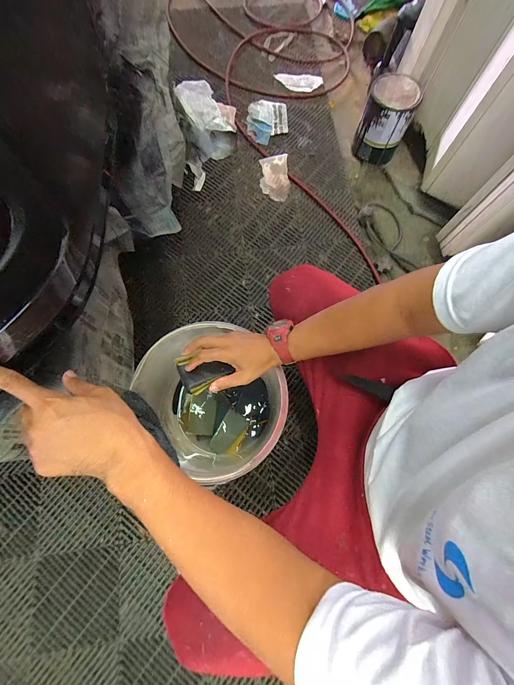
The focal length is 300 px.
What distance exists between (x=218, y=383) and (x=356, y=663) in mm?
390

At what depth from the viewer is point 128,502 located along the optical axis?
0.301 meters

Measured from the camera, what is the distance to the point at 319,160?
1.093 meters

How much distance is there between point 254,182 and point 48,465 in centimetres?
104.3

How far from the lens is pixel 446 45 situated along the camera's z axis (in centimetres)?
83.5

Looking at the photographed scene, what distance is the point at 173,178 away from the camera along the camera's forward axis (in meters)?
0.744

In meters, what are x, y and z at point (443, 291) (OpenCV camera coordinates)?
(0.208, -0.058, 0.335)

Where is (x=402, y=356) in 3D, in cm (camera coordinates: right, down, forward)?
(25.0, 2.4, 51.4)

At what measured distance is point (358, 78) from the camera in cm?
116.9

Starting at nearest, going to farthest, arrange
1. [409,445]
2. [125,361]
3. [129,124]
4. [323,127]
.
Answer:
[409,445] → [129,124] → [125,361] → [323,127]

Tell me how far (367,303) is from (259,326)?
53.6 cm

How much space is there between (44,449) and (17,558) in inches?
28.85

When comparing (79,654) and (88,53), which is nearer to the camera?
(88,53)

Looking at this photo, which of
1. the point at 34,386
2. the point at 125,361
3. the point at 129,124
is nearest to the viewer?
the point at 34,386

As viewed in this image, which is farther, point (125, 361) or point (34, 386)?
point (125, 361)

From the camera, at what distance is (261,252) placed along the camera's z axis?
0.987 m

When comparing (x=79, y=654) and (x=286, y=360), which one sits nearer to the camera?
(x=286, y=360)

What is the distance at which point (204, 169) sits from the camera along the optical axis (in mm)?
1071

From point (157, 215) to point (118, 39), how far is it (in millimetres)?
303

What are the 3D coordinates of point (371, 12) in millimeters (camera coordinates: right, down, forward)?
(458, -1320, 1198)

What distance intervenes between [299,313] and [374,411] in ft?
0.696

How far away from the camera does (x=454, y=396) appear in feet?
1.039

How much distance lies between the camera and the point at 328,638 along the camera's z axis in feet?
0.726
